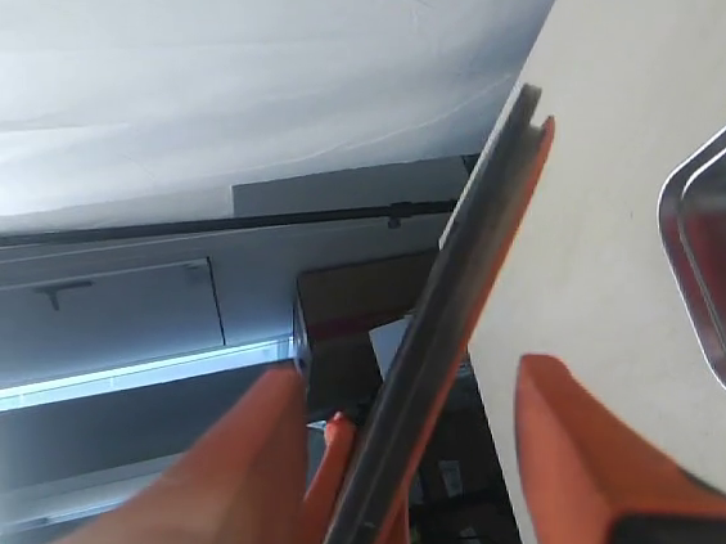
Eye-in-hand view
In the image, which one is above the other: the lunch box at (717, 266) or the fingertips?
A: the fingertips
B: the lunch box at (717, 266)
B
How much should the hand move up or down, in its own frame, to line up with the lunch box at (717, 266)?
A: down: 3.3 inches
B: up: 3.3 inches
A
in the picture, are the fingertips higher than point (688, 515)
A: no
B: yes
B
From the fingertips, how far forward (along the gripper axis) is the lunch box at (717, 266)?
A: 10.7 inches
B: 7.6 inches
A
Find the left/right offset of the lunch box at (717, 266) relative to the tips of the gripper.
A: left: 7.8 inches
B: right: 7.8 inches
B
